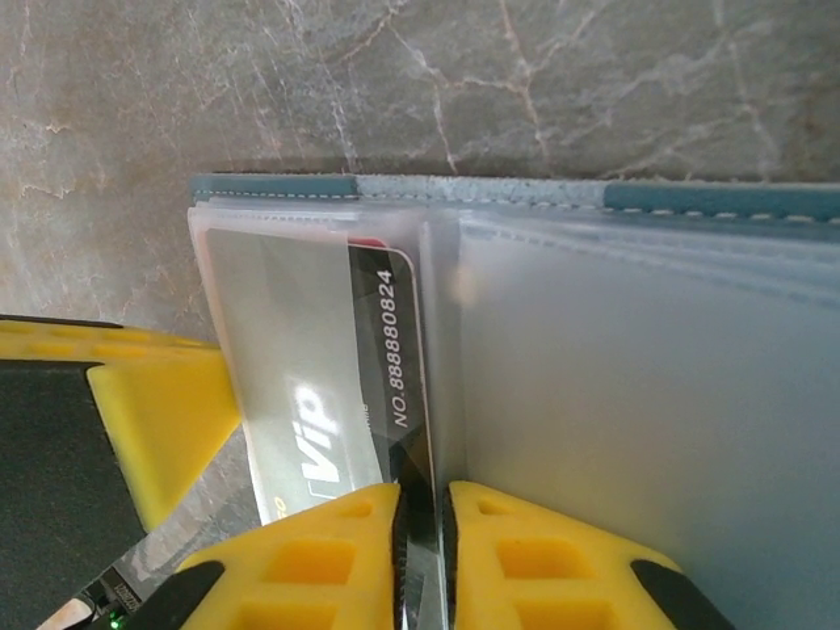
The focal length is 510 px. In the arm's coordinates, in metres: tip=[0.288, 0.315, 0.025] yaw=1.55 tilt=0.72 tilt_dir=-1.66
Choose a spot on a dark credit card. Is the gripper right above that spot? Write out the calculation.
Dark credit card: pixel (381, 374)
Going straight down, the gripper lands at: (427, 503)
Error right in the picture ≈ -0.009 m
Error up in the picture ≈ 0.024 m
Picture right, in the arm's axes = (cos(yaw), sin(yaw)) = (cos(1.55), sin(1.55)) = (0.021, 1.000)
Picture up, in the arm's axes = (-sin(yaw), cos(yaw)) = (-1.000, 0.021)
Move = error right × picture right + error up × picture up = -0.009 × (0.021, 1.000) + 0.024 × (-1.000, 0.021) = (-0.024, -0.008) m
Target = tip + move = (0.288, 0.315) + (-0.024, -0.008) = (0.264, 0.307) m
Length of the move = √((-0.024)² + (-0.008)²) = 0.025 m
Lined up (within 0.02 m)? 0.025 ≥ 0.02, so no
